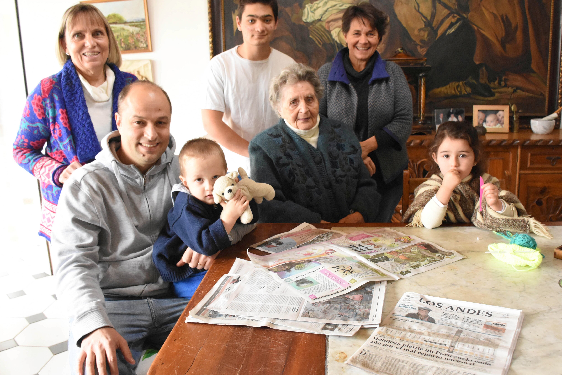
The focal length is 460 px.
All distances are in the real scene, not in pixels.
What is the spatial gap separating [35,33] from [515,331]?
4778 mm

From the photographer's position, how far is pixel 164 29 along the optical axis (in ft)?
13.7

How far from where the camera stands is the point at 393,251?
1.48 meters

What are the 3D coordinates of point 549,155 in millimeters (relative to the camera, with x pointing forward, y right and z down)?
(3576, 2172, -257)

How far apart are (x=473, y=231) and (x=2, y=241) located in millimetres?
3927

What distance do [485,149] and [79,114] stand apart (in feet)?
9.58

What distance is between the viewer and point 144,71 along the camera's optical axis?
4245 millimetres

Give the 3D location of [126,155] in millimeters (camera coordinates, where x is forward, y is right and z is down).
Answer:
(1695, -564, -117)

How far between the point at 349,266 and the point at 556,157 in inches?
120

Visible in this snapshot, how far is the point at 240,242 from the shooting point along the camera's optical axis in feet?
5.40

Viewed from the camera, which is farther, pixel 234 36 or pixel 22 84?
pixel 234 36

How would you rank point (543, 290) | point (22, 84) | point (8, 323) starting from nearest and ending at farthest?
point (543, 290)
point (8, 323)
point (22, 84)

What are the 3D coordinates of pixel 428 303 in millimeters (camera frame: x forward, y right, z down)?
(1126, 371, 292)

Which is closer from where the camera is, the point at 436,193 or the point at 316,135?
the point at 436,193

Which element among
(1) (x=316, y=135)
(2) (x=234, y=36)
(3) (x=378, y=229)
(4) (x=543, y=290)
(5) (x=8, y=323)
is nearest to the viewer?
(4) (x=543, y=290)

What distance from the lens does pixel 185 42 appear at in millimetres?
4164

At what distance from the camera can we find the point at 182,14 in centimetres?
413

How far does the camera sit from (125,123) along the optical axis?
165 cm

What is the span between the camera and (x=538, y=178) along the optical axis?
3.63 m

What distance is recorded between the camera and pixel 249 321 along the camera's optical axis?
1.08 meters

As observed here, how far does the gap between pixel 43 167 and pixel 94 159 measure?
8.3 inches

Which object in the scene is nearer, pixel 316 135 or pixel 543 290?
pixel 543 290

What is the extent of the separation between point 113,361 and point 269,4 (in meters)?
1.97
